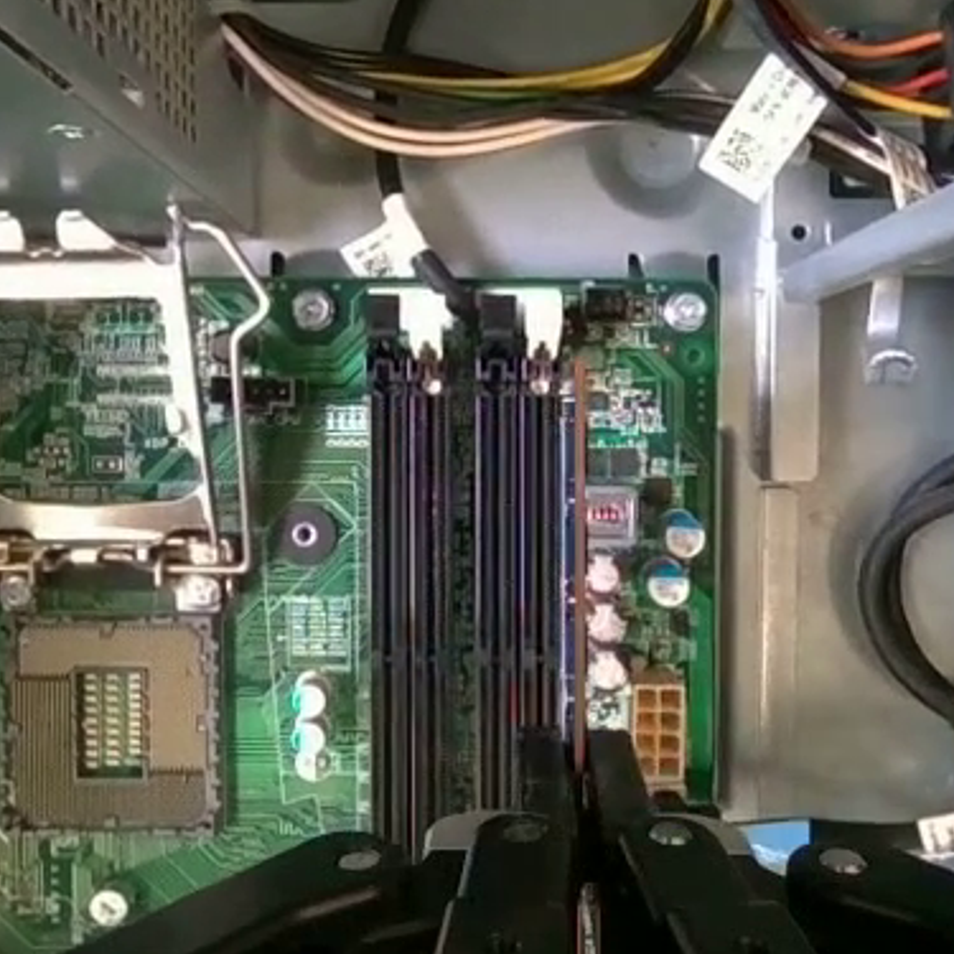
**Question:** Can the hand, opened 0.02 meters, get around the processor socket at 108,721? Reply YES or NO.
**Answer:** NO

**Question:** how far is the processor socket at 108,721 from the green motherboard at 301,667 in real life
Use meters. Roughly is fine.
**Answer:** 0.04 meters

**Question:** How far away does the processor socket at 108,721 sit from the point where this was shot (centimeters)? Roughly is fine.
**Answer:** 20 centimeters

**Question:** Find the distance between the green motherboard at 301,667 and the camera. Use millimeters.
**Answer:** 198 millimeters

